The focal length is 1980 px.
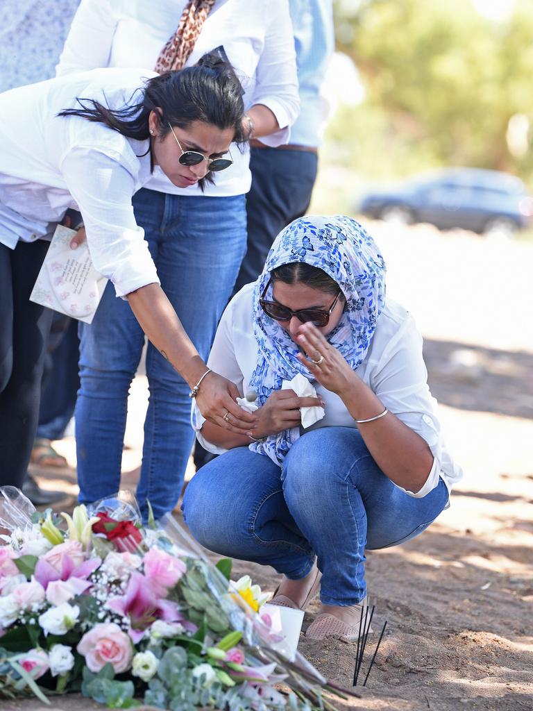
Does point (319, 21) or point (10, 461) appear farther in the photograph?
point (319, 21)

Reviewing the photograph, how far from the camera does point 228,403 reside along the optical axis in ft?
17.5

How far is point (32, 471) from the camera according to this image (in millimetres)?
9055

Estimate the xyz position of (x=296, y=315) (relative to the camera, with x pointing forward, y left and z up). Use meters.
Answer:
(5.31, -0.08, 0.11)

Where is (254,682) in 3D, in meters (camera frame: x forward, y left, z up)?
(4.14, 0.03, -0.68)

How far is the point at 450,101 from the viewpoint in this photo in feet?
215

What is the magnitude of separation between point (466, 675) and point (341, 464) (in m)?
0.67

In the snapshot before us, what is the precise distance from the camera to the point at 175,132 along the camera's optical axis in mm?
5375

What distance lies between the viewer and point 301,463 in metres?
5.50

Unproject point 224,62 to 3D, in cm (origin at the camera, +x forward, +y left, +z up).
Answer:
(603, 13, 89)

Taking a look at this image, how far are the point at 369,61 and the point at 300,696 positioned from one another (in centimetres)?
6158

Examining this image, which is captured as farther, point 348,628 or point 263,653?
point 348,628

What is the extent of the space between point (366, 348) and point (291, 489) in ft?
1.47

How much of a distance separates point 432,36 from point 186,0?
57977 mm

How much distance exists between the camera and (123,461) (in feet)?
31.4

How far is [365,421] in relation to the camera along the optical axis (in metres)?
5.26

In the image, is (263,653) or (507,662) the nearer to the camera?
(263,653)

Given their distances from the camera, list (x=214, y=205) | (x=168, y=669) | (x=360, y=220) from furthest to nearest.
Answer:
(x=360, y=220), (x=214, y=205), (x=168, y=669)

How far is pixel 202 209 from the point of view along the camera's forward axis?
255 inches

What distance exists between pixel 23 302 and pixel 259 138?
1.16m

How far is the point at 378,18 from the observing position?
62.8 m

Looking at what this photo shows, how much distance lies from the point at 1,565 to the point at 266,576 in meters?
2.64

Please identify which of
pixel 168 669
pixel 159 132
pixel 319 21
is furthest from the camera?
pixel 319 21
